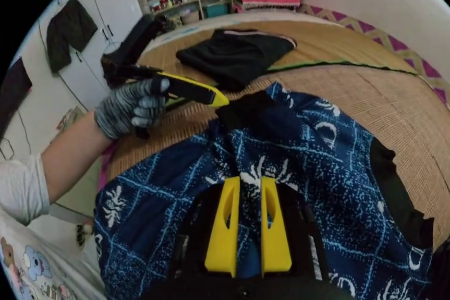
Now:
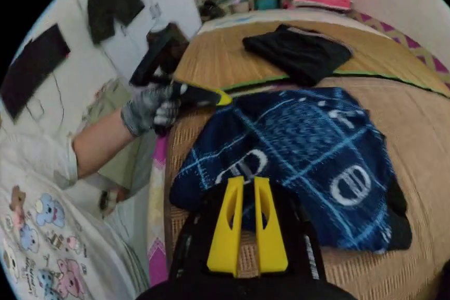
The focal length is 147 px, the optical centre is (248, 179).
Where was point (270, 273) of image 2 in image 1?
on the gripper
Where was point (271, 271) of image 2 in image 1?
on the gripper
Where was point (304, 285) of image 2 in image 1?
on the gripper
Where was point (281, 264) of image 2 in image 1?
on the gripper
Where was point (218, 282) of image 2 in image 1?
on the gripper
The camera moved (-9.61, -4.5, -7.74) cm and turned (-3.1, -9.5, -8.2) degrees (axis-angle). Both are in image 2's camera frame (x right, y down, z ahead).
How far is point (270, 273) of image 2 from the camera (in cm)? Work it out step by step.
Same point in image 1: it moves with the camera, so can't triangulate
Depth ≈ 5.7 cm
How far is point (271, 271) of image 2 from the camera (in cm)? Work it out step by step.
Same point in image 1: it moves with the camera, so can't triangulate
Depth ≈ 5.8 cm
